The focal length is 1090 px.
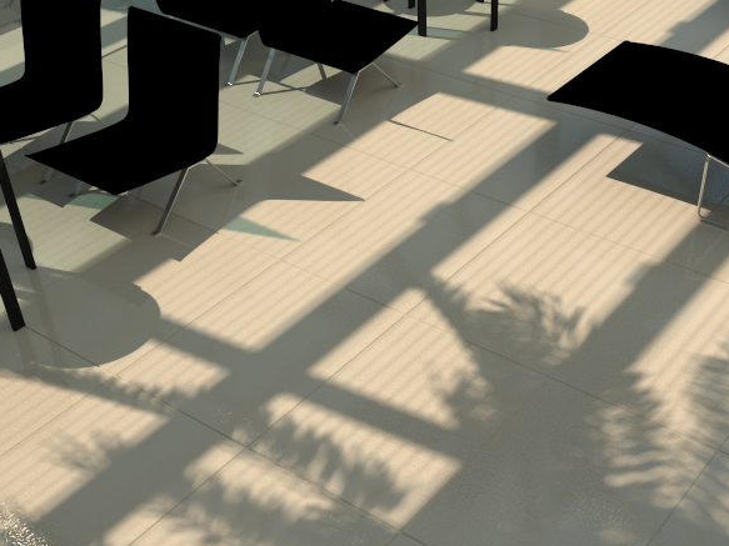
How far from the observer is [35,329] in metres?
5.38

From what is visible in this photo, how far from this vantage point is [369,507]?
430cm

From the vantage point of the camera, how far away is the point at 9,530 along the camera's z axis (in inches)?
170

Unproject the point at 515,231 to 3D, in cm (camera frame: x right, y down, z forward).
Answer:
(81, -22, 588)

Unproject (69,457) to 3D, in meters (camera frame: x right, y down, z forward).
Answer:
(-1.25, 0.79, 4.63)

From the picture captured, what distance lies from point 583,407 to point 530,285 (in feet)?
3.06

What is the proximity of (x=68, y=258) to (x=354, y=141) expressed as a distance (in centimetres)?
189

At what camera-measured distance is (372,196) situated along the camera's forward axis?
6240mm

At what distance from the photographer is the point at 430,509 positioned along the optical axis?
14.0 ft

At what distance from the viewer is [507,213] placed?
6.04 m

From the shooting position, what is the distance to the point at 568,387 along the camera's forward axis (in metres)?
4.83

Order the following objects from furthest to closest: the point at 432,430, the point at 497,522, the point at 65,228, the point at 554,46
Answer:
the point at 554,46 → the point at 65,228 → the point at 432,430 → the point at 497,522

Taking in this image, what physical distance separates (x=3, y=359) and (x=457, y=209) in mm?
2498

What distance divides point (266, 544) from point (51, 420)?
126cm

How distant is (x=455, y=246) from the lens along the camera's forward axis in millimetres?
5790

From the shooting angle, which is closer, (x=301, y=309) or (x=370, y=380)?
(x=370, y=380)

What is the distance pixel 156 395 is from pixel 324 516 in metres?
1.10

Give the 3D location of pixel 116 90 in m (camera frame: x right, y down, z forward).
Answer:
(-1.63, -1.19, 7.47)

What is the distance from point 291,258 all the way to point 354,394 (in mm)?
1148

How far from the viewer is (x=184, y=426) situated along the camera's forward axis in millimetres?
4748

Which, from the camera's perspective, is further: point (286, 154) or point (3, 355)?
point (286, 154)

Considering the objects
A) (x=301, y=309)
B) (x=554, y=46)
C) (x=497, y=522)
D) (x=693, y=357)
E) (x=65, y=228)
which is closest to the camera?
(x=497, y=522)

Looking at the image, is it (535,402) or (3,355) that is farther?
(3,355)
